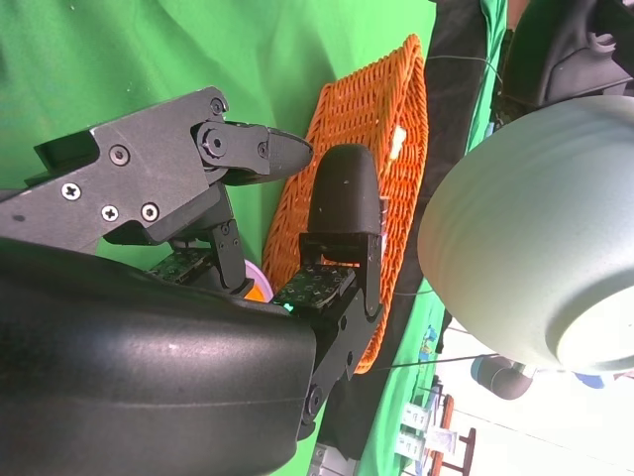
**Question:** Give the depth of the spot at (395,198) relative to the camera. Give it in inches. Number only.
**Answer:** 18.1

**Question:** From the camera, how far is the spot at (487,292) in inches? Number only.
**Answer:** 8.5

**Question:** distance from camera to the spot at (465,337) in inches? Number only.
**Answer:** 72.6

